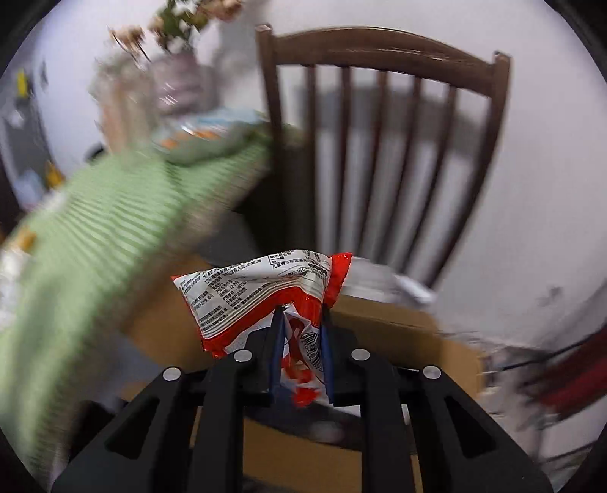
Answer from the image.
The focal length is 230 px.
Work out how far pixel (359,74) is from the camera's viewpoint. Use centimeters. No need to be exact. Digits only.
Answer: 28
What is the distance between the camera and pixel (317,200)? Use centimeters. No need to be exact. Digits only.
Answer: 43
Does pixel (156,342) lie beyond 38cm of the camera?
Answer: No
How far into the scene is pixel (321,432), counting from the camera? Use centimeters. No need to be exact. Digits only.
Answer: 25
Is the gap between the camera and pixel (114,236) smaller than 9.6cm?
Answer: No
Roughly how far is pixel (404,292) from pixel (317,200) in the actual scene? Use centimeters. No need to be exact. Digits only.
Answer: 26
